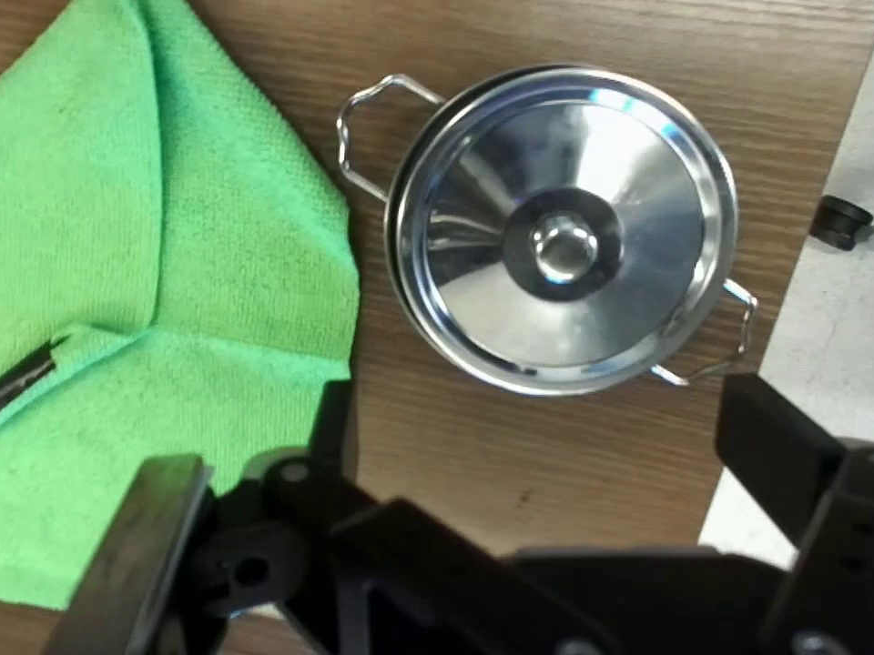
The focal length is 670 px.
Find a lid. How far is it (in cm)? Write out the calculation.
Pixel: (620, 313)
Endpoints: (467, 372), (653, 87)
Apparent span = sqrt((653 - 467)^2 + (372 - 87)^2) = 340 px
True span: about 11.3 cm
Distance from the camera = focal length * true span / apparent span = 670 * 11.3 / 340 = 22.3 cm
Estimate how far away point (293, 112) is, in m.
0.243
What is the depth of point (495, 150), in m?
0.222
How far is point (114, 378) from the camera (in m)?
0.271
